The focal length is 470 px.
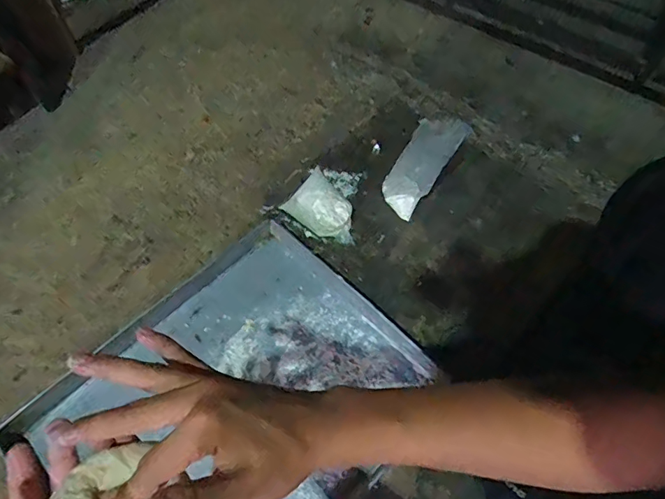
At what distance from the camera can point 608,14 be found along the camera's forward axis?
128.6 cm

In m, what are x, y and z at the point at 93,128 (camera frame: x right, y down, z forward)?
(-0.525, -0.265, 1.042)

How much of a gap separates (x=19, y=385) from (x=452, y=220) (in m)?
0.79

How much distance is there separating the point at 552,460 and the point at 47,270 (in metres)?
0.86

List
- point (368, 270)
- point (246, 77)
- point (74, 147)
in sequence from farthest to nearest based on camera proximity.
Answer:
1. point (246, 77)
2. point (74, 147)
3. point (368, 270)

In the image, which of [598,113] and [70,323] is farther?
[598,113]

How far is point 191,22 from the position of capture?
127.0 centimetres

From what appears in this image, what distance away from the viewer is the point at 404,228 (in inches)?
35.47

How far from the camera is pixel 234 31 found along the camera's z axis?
1.29 metres

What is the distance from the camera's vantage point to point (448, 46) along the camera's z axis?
3.753ft

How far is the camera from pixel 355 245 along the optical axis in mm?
868

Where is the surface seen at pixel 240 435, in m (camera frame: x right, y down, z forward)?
(-0.056, 0.114, 0.290)

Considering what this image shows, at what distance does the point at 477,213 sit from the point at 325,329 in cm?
38.0

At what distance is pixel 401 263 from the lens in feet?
2.79

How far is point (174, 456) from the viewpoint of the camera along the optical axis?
28.6 cm

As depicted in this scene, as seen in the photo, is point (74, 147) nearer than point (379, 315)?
No

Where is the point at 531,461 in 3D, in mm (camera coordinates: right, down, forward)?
(134, 143, 319)

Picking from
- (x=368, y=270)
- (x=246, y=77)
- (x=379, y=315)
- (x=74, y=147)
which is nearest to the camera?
(x=379, y=315)

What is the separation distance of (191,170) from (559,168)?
0.75 metres

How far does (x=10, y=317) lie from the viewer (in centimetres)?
80.4

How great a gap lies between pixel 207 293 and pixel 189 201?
8.50 inches

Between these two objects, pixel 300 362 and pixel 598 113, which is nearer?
pixel 300 362

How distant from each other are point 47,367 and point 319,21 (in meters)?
1.08
